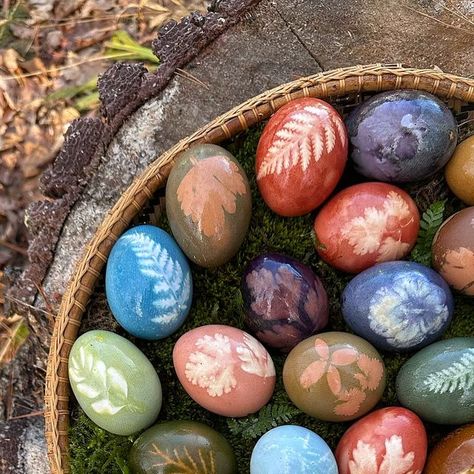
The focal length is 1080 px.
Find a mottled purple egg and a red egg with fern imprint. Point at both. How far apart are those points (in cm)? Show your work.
Mottled purple egg: at (401, 136), depth ~ 51.7 cm
Red egg with fern imprint: at (301, 156), depth ~ 51.2 cm
Difference across the image ~ 4.9 cm
Depth difference = 51.7 - 51.2 = 0.5 cm
Straight-line distance = sqrt(difference across the image**2 + depth difference**2) = sqrt(4.9**2 + 0.5**2) = 4.9 cm
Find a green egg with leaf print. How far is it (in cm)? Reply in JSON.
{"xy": [114, 382], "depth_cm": 50.7}
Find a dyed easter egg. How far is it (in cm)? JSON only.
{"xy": [208, 204], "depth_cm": 51.2}
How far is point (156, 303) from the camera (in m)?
0.515
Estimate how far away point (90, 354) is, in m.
0.511
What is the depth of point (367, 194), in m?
0.524
